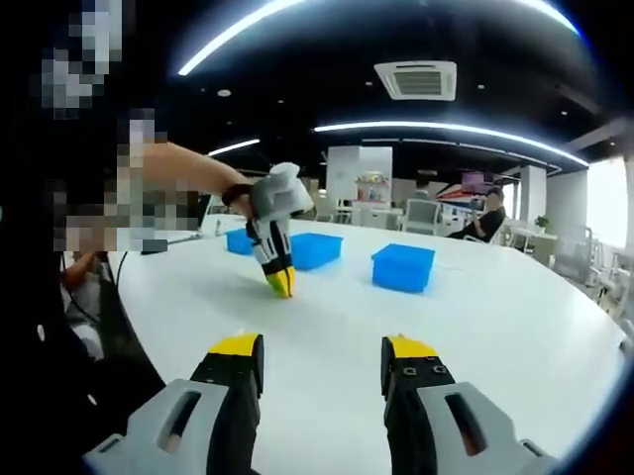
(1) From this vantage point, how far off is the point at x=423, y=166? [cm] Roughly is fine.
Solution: About 435cm
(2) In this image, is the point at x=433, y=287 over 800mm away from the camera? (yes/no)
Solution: No
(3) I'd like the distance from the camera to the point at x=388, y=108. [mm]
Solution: About 2860mm
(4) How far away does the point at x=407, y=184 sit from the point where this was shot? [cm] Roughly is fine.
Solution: About 451cm
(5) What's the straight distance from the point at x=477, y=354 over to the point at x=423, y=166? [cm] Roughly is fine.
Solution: About 508cm
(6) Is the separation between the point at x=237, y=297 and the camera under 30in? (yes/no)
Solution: Yes
